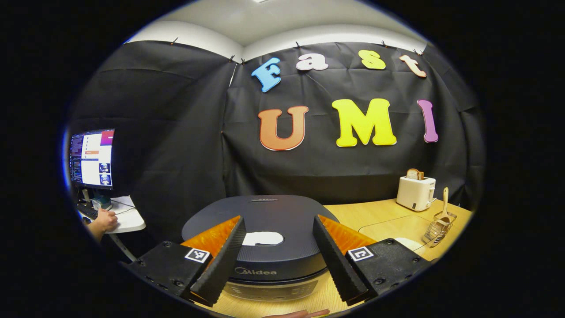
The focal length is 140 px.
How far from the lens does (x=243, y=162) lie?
78.8 centimetres

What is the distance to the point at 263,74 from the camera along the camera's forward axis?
798 millimetres

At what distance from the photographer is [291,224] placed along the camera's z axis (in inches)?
6.18

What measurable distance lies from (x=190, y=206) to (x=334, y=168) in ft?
2.710

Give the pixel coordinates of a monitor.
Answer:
(92,158)

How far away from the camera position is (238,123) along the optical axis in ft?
2.654

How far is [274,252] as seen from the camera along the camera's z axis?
104mm

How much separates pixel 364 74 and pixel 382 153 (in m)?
0.532

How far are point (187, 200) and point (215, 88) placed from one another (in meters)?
0.869

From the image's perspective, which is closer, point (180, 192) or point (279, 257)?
point (279, 257)

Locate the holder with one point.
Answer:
(437, 227)

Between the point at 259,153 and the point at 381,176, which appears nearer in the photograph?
the point at 381,176

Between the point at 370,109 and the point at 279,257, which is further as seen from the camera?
the point at 370,109

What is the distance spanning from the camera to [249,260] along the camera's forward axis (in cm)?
9.2

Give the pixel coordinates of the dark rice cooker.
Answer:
[265,212]

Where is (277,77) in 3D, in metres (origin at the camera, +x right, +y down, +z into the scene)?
(-0.019, -0.626, 0.762)

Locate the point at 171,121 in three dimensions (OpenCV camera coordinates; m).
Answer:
(-0.655, -0.278, 0.627)

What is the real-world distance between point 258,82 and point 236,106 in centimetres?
24.3

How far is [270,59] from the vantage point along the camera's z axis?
78.6 cm

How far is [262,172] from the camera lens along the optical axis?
2.455ft
